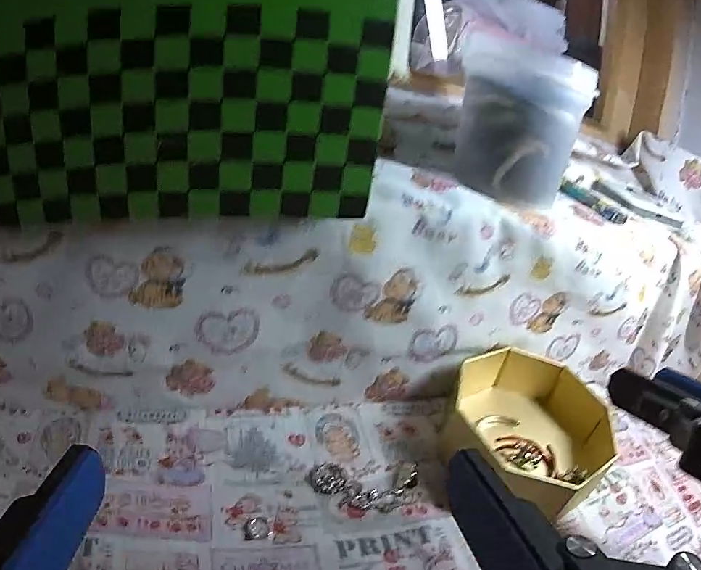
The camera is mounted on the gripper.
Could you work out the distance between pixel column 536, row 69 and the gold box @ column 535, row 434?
approx. 240 mm

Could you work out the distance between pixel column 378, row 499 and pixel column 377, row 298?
approx. 114 mm

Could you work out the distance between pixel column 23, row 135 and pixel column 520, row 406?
approx. 350 mm

